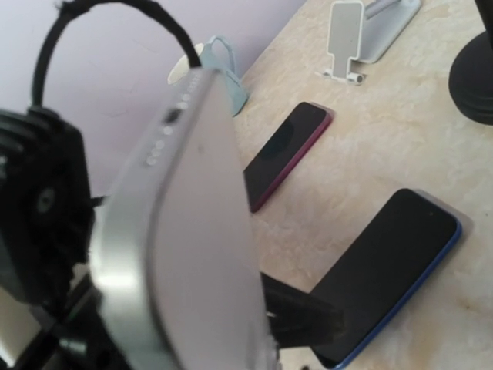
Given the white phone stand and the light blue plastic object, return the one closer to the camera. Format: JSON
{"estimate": "white phone stand"}
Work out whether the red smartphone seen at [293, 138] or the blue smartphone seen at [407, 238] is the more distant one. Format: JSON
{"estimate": "red smartphone"}
